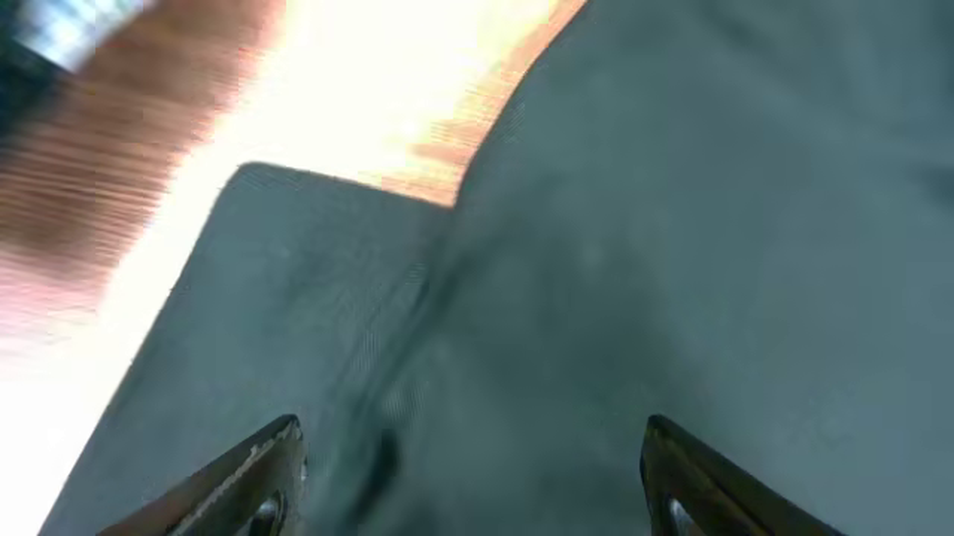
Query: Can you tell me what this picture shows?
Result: A dark grey-green cloth, possibly a garment, lies on a brightly lit wooden surface, with two dark gripper fingers at the bottom edge.
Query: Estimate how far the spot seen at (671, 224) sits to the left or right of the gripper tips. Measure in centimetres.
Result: 7.0 centimeters to the right.
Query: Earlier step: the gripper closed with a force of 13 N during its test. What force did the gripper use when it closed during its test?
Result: 13 N
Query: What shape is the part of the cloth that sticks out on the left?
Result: It is a roughly rectangular flap with a rounded corner, like a sleeve.
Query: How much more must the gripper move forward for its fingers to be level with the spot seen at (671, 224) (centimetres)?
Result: Approximately 9.2 centimeters.
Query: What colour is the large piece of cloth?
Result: Dark grey-green
